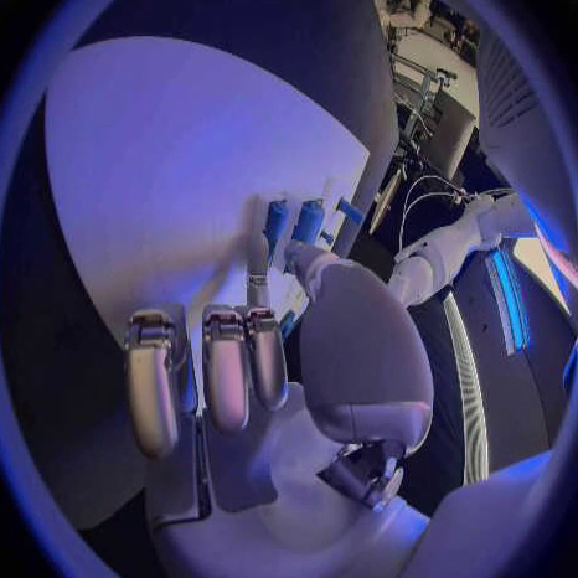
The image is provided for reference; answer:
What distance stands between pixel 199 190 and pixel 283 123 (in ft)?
0.21

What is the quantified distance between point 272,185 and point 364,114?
6.84 inches

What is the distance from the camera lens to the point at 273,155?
9.8 cm

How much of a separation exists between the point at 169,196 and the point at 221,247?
4.7cm

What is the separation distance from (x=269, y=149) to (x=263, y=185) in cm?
2.0

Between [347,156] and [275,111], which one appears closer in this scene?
[275,111]

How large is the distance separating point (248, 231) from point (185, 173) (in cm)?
6.1

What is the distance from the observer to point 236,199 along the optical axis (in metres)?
0.09

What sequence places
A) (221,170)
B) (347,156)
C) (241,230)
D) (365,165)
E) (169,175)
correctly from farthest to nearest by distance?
(365,165), (347,156), (241,230), (221,170), (169,175)

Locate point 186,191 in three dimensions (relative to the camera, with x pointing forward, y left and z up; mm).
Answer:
(67, 50, 38)

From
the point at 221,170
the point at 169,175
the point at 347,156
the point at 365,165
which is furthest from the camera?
the point at 365,165

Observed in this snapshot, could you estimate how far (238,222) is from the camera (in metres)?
0.11

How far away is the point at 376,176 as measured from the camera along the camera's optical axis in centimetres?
41.5

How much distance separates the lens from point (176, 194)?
0.06m

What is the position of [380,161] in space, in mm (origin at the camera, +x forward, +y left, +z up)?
(365, -247, 275)

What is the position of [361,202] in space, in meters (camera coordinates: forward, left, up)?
(0.408, -0.197, 0.187)

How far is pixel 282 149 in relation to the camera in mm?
100

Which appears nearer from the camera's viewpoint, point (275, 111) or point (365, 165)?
point (275, 111)

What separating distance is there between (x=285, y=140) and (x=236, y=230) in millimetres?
60

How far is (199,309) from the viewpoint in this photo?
0.12 metres

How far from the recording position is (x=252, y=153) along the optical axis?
0.09 metres

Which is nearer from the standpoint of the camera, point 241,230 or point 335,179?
point 241,230

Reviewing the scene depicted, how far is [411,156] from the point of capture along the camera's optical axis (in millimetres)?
595
